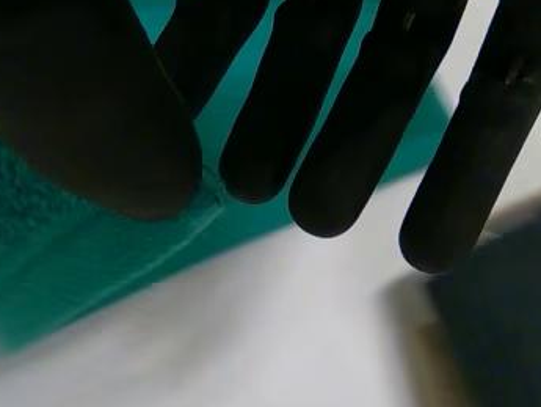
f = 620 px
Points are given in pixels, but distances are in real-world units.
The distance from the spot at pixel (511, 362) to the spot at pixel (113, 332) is 154 mm.
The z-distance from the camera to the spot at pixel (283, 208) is 277 mm.
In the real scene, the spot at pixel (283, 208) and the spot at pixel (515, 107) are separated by 163 mm, point to point.
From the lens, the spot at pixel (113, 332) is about 207 mm away.
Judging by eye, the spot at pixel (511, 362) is 243 mm from the camera.
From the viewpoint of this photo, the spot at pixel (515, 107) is 121 mm away.
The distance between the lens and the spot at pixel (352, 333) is 283 mm.
